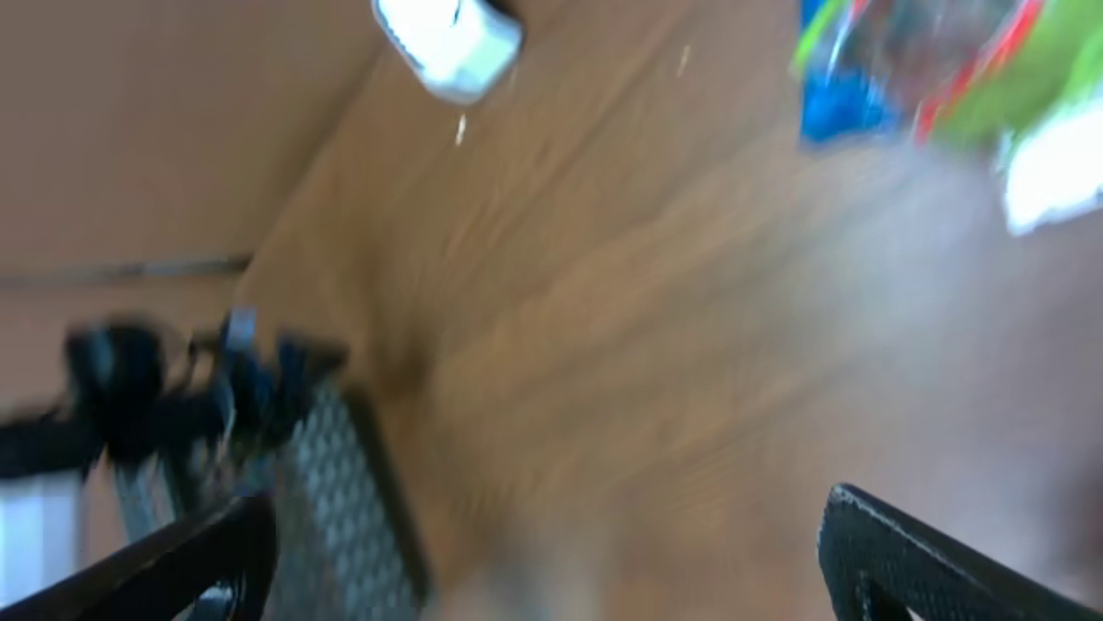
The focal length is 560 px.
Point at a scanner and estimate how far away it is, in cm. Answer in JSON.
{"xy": [452, 40], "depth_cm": 51.0}
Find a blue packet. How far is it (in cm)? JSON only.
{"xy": [841, 100], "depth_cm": 34.4}
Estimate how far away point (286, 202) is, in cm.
91.4
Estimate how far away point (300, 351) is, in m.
0.551
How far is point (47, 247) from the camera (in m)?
0.815
